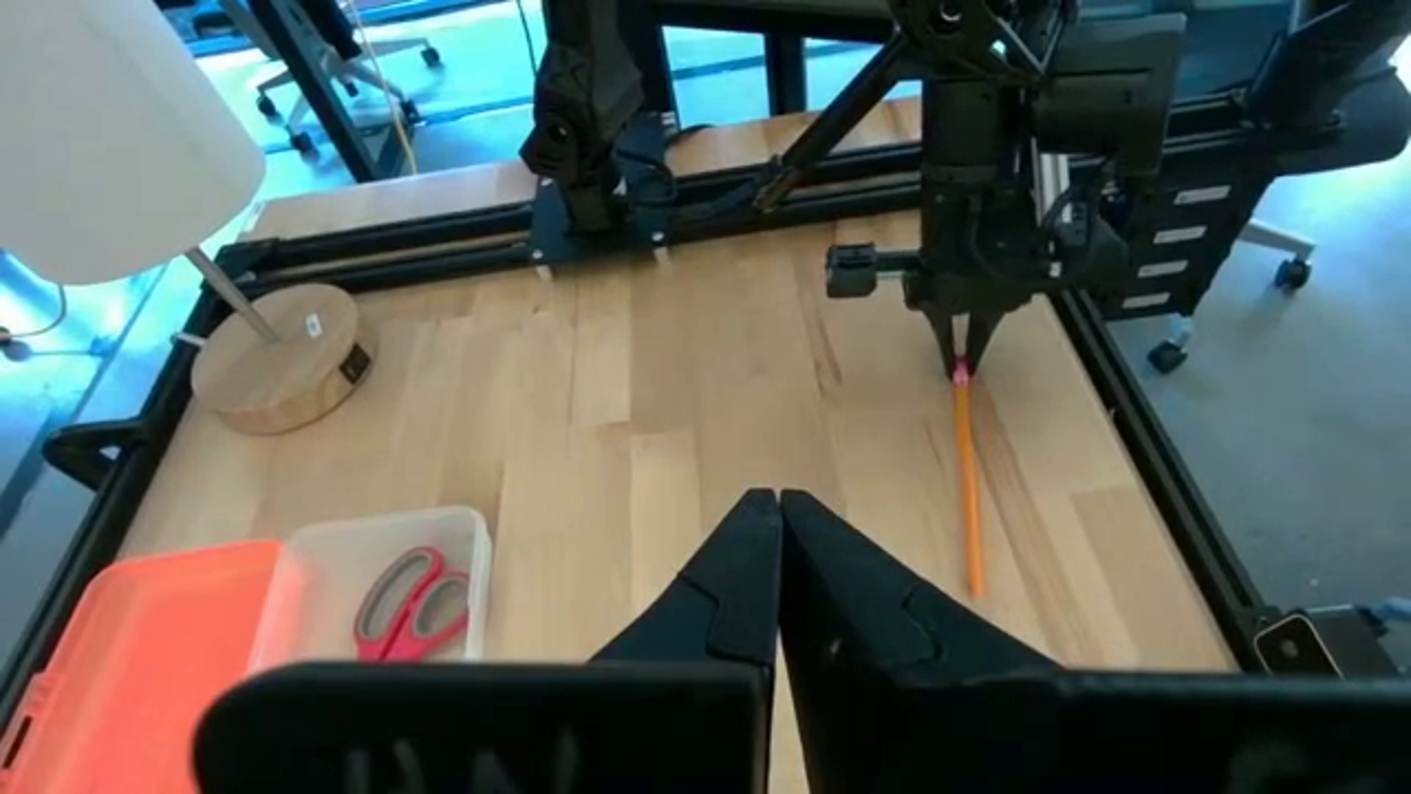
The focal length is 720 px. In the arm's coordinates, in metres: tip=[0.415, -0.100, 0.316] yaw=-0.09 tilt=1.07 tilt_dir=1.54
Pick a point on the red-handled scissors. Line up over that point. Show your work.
Red-handled scissors: pixel (413, 614)
Spot straight below the gripper: below the image
Error right in the image ≈ -0.231 m
Error up in the image ≈ 0.136 m
Image right, in the arm's axes = (cos(yaw), sin(yaw)) = (cos(-0.09), sin(-0.09)) = (0.996, -0.090)
Image up, in the arm's axes = (-sin(yaw), cos(yaw)) = (0.090, 0.996)
Move = error right × image right + error up × image up = -0.231 × (0.996, -0.090) + 0.136 × (0.090, 0.996) = (-0.218, 0.156) m
Target = tip + move = (0.415, -0.100) + (-0.218, 0.156) = (0.197, 0.056) m
Distance to move = √((-0.218)² + 0.156²) = 0.268 m
Lined up before moving (within 0.02 m)? 0.268 ≥ 0.02, so no
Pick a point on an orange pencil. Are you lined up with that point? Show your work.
Orange pencil: pixel (962, 367)
Spot straight below the gripper: below the image
Error right in the image ≈ 0.136 m
Error up in the image ≈ 0.291 m
Image right, in the arm's axes = (cos(yaw), sin(yaw)) = (cos(-0.09), sin(-0.09)) = (0.996, -0.090)
Image up, in the arm's axes = (-sin(yaw), cos(yaw)) = (0.090, 0.996)
Move = error right × image right + error up × image up = 0.136 × (0.996, -0.090) + 0.291 × (0.090, 0.996) = (0.162, 0.278) m
Target = tip + move = (0.415, -0.100) + (0.162, 0.278) = (0.577, 0.178) m
Distance to move = √(0.162² + 0.278²) = 0.322 m
Lined up (within 0.02 m)? 0.322 ≥ 0.02, so no
